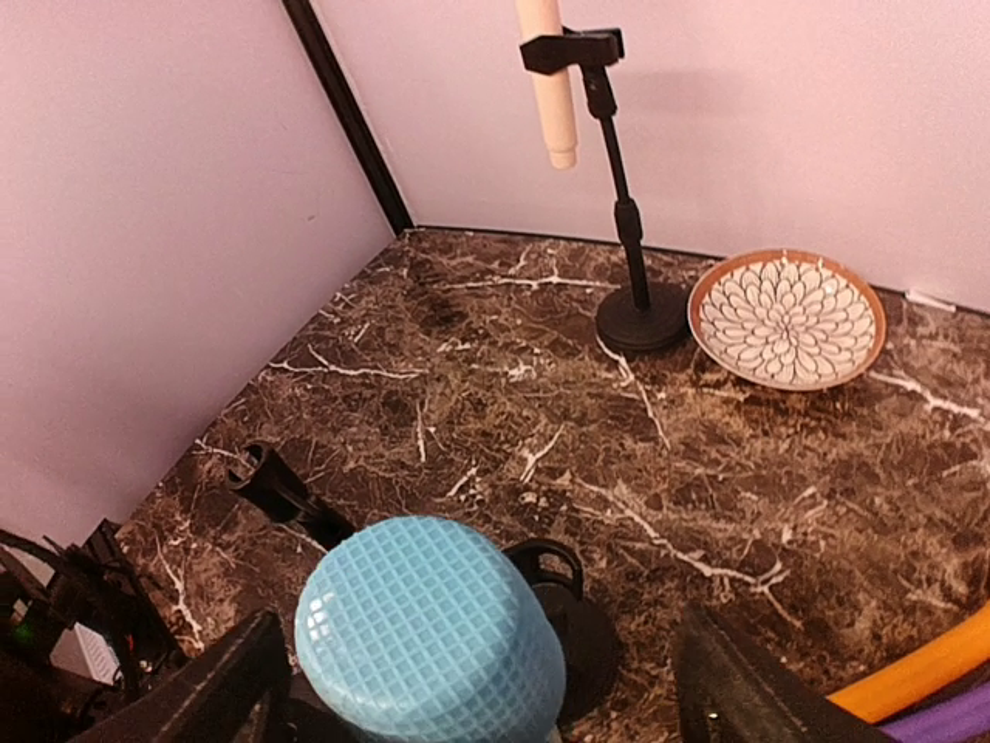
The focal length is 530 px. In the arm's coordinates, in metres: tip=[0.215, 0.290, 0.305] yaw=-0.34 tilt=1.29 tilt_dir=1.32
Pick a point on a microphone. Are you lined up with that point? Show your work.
Microphone: at (554, 109)
Going straight down, the gripper lands at: (482, 641)
Error right in the picture: about 0.056 m
Error up in the picture: about 0.430 m
Picture right, in the arm's axes = (cos(yaw), sin(yaw)) = (cos(-0.34), sin(-0.34)) = (0.943, -0.333)
Picture up, in the arm's axes = (-sin(yaw), cos(yaw)) = (0.333, 0.943)
Move = error right * picture right + error up * picture up = 0.056 * (0.943, -0.333) + 0.430 * (0.333, 0.943) = (0.196, 0.387) m
Target = tip + move = (0.215, 0.290) + (0.196, 0.387) = (0.411, 0.677) m
Length of the move = sqrt(0.196^2 + 0.387^2) = 0.434 m
Lined up (within 0.02 m)? 0.434 >= 0.02, so no
